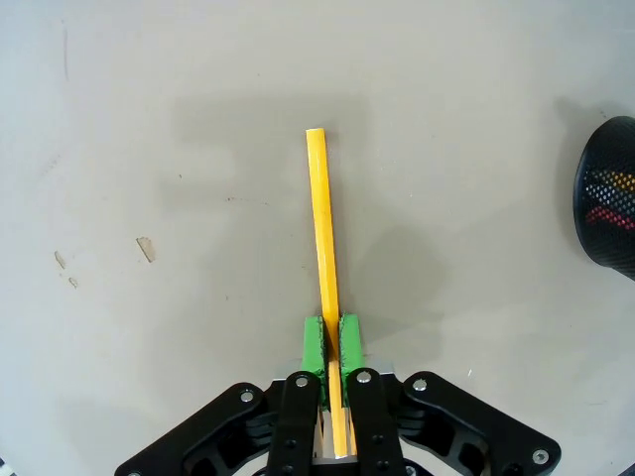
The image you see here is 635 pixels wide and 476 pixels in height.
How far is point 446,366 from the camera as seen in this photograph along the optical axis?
0.17 metres

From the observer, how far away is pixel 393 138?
0.452 ft

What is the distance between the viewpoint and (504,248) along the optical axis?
149 mm

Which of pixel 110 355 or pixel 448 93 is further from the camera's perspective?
pixel 110 355

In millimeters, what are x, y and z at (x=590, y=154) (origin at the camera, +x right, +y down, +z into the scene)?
(126, -41, 128)

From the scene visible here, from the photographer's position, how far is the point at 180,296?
16.0 centimetres

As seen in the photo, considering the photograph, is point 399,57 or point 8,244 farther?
point 8,244

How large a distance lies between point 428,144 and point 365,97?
0.03 m

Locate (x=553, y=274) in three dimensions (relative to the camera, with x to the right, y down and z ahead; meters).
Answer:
(0.117, 0.015, 0.152)

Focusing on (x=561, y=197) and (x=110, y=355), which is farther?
(x=110, y=355)

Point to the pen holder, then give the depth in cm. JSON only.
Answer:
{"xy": [606, 198], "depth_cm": 11.8}

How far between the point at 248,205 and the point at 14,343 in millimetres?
201

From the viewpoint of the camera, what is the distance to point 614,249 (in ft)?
0.39

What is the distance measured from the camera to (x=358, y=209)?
14.6 cm

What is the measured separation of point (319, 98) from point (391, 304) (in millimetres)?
94

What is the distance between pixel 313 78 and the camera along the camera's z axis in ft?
0.43

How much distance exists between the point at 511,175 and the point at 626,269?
72mm

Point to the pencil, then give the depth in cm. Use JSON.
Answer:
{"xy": [319, 219], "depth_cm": 14.3}

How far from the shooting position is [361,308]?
15.9 centimetres
